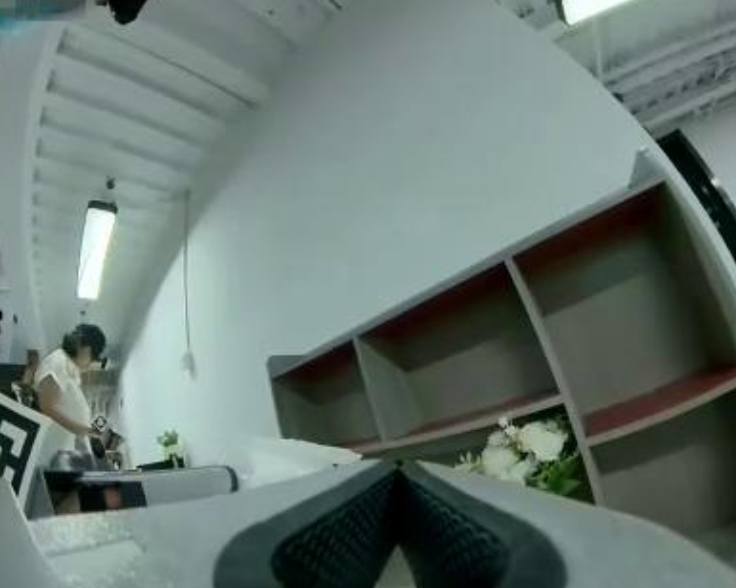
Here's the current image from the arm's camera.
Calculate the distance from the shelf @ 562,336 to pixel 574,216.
8.2in
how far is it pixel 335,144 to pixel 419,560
39.2in
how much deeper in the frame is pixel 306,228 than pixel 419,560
32.1in
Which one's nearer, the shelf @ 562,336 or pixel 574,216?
pixel 574,216
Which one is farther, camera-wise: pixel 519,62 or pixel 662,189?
pixel 519,62
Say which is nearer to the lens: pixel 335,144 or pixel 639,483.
pixel 639,483
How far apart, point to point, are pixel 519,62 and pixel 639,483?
36.0in
